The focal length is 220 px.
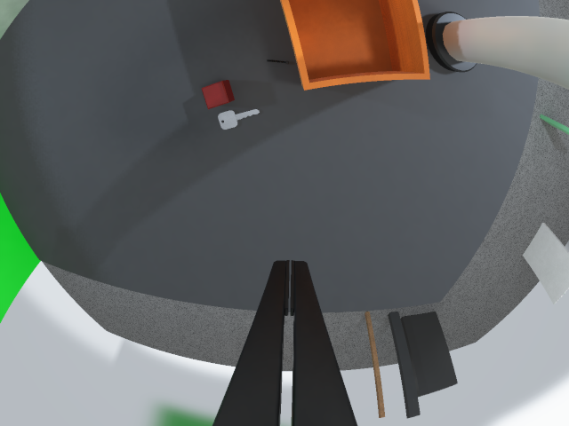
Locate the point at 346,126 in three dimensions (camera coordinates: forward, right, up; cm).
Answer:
(27.8, 8.4, 11.7)

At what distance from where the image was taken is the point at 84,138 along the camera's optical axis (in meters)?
0.288

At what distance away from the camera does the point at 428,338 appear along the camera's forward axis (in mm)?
1788

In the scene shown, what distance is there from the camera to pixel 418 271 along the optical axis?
44.7 centimetres

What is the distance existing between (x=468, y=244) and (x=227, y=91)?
1.878 ft

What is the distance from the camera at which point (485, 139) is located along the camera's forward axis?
256mm

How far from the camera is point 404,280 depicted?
46.6 cm

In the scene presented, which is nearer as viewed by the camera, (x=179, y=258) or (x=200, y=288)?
(x=179, y=258)

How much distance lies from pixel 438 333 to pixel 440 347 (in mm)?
182

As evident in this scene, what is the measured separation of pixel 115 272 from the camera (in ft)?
1.747

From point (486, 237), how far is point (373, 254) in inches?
72.67

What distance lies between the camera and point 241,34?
8.30 inches

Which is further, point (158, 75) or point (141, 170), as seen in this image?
point (141, 170)

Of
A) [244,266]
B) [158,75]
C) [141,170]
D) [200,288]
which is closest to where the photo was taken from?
[158,75]

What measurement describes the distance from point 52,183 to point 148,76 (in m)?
0.443

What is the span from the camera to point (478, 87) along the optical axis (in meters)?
0.210

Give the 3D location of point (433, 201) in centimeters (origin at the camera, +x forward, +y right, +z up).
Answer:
(33.7, 26.7, 2.0)
